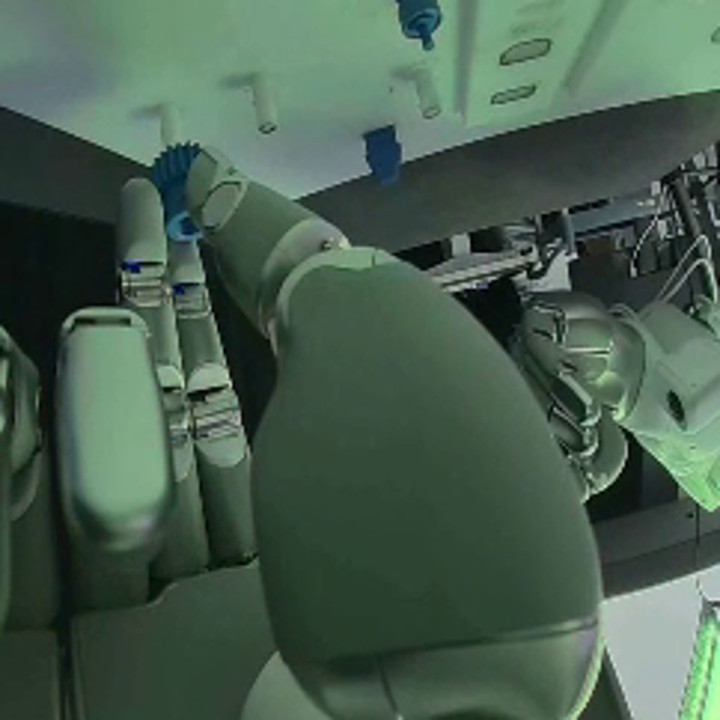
Prompt: Quick one: point (352, 4) nearer the lens than point (423, 135)?
Response: Yes

Prompt: Compared with point (159, 58), is point (367, 132) closer to the camera?
Response: No

Prompt: point (498, 69) or point (1, 16) nearer to camera
Answer in a sentence.
Response: Point (1, 16) is in front.

Prompt: Is point (129, 111) out past 30 cm from the camera?
Response: No

